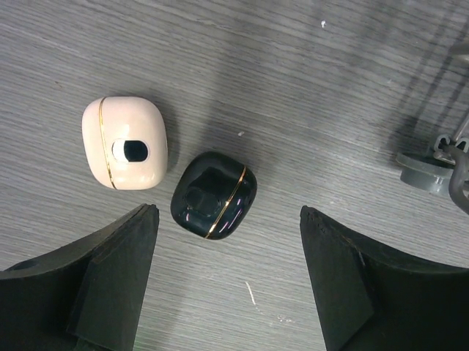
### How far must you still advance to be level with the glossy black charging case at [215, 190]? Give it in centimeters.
It's 1.6cm.

